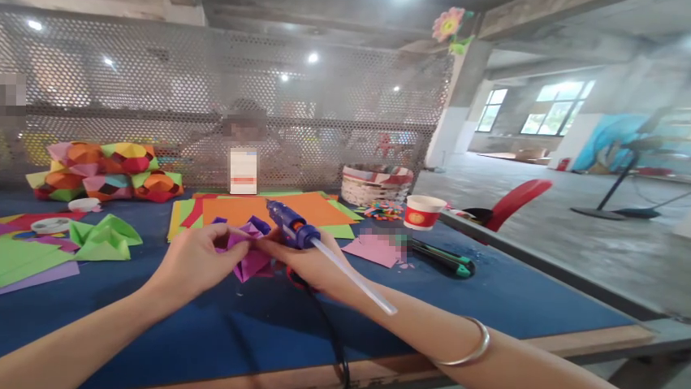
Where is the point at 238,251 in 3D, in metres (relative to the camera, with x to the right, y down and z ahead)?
(-0.113, 0.081, 0.257)

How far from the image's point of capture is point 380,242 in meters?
0.481

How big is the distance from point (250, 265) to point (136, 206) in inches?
17.47

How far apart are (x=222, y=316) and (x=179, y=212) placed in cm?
33.7

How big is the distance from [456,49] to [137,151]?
826 millimetres

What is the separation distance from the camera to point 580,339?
0.327 metres

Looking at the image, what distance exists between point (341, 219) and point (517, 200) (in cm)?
103.2

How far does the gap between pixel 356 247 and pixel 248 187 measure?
1.180ft

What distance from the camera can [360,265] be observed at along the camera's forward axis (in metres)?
0.396

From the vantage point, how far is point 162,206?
516 millimetres

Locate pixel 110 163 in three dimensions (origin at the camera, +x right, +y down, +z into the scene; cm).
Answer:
(-49.9, -8.9, 45.3)

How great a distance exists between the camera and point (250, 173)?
638 millimetres

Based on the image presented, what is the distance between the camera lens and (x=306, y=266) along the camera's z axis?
0.258 meters

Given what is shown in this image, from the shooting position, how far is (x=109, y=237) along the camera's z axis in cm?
30.7

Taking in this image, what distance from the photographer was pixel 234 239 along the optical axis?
27.5cm

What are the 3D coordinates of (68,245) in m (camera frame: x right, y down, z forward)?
(-0.421, 0.105, 0.308)

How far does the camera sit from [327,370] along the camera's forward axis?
0.726 feet

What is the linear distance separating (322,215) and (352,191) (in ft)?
0.539
